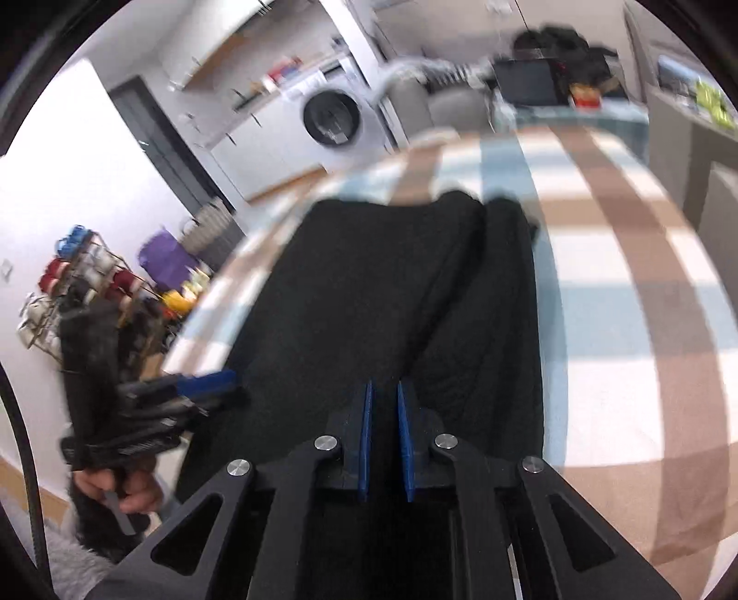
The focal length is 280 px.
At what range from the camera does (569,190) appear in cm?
23.7

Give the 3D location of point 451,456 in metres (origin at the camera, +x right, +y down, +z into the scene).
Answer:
(0.019, 0.038, 0.070)

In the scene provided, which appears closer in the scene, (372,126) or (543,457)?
(543,457)

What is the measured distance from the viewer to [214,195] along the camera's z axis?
291.9 centimetres

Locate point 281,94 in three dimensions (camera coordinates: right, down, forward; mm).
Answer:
(-889, -2004, 1810)

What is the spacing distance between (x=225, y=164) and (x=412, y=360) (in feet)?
12.141

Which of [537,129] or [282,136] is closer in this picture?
[537,129]

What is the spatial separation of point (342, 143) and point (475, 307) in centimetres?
246.0

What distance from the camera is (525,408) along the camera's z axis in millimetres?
124

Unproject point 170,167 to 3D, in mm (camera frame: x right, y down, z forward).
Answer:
(-2585, -1863, 2376)

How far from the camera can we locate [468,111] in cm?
141.3

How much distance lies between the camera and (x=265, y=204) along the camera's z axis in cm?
287.5

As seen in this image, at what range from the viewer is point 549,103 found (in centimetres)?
68.8

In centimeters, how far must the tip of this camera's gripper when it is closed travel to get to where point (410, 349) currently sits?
3.5

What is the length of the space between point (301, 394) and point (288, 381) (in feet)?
0.053

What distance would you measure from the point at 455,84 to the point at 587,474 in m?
2.190

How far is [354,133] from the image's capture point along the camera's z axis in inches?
77.24

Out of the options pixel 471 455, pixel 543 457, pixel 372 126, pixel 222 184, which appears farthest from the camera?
pixel 222 184

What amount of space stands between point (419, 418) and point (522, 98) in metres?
1.219

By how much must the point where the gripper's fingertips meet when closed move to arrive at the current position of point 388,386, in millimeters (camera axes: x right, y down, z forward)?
(3, -2, 14)

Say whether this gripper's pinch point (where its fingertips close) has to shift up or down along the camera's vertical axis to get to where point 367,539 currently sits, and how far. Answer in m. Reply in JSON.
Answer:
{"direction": "down", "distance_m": 0.065}

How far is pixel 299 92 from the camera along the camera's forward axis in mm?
1763

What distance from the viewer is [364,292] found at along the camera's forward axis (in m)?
0.197

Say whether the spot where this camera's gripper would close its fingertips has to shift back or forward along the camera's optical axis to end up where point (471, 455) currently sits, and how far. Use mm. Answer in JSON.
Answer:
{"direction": "back", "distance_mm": 60}

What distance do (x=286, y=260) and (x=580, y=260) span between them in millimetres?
263

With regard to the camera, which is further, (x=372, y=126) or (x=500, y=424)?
(x=372, y=126)

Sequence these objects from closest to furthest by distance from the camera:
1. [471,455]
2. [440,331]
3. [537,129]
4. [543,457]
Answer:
[471,455], [543,457], [440,331], [537,129]
